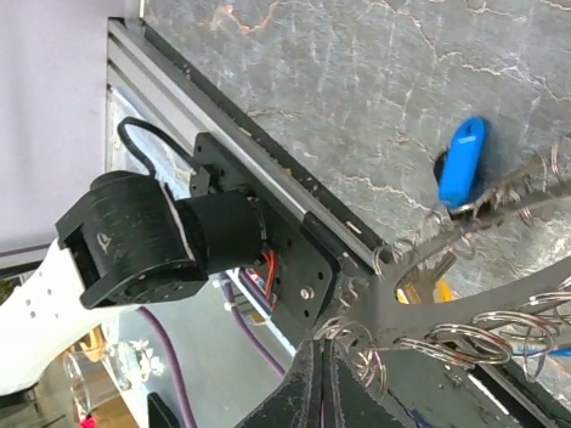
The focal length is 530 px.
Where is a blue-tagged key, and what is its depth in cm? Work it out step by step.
Location: (469, 136)
Opposite edges: (452, 208), (471, 117)
Size in pixels = sqrt((471 - 452)**2 + (208 - 117)**2) = 93 px
Actual size ~ 4.8 cm
Depth = focal length * actual size / size in pixels = 530 * 4.8 / 93 = 27.4 cm
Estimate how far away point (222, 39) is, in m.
0.419
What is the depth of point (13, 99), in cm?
55.5
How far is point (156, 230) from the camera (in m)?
0.342
